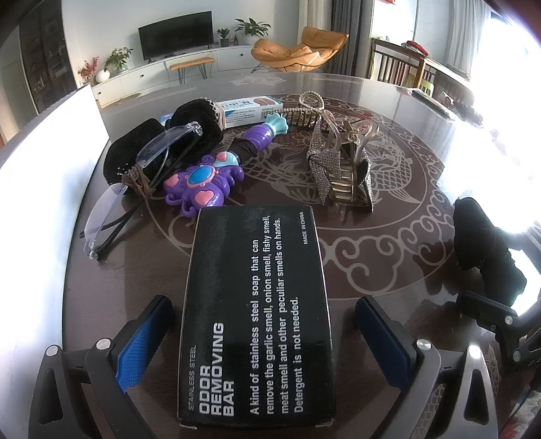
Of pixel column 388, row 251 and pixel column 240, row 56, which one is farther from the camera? Pixel column 240, row 56.
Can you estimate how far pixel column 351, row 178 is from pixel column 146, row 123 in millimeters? Around 179 mm.
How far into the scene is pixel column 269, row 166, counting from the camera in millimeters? Around 194 mm.
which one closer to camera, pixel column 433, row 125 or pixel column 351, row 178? Pixel column 351, row 178.
